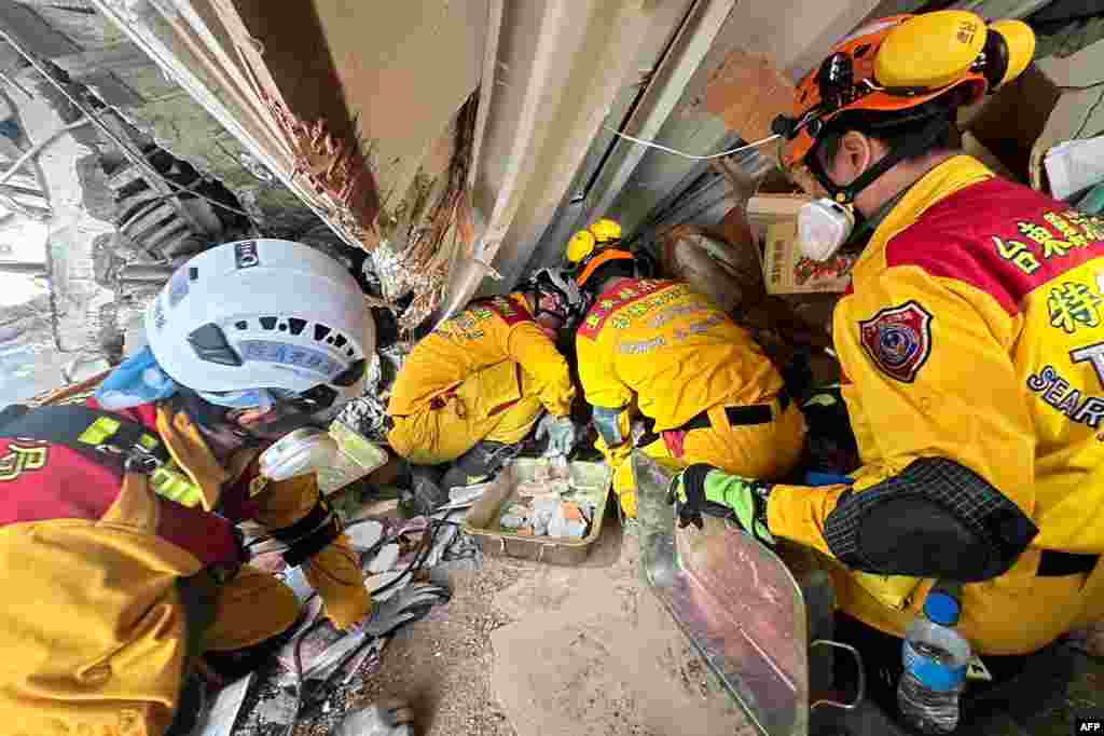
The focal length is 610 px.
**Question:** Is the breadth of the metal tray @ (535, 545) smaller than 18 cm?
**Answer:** No

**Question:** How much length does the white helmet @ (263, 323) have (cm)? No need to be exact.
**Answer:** Roughly 27 cm at its longest.

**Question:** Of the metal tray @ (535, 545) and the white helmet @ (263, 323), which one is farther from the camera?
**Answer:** The farther one is the metal tray.

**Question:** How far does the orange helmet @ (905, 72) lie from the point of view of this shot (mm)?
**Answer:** 668 mm from the camera.

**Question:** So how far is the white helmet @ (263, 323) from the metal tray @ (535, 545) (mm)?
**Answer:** Around 829 mm.

